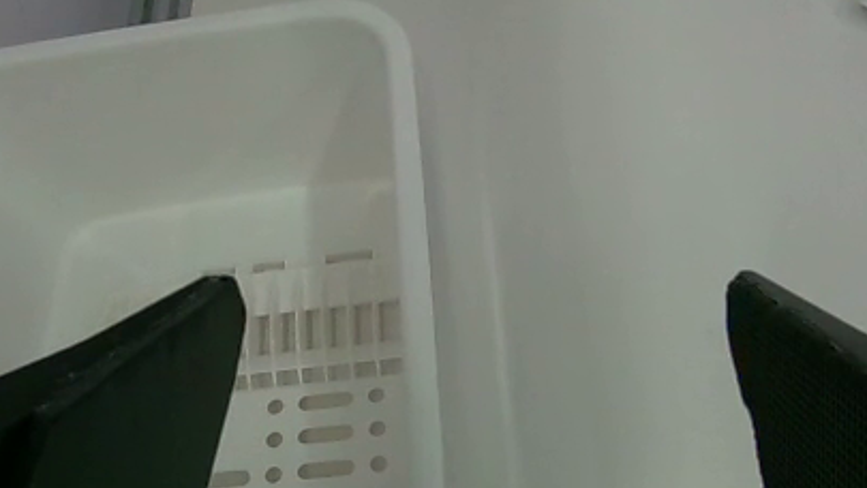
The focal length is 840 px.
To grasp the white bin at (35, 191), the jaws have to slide left.
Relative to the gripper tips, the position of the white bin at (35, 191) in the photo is higher.
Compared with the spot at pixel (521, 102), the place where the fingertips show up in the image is lower.
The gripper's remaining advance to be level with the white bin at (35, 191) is 0.230 m.
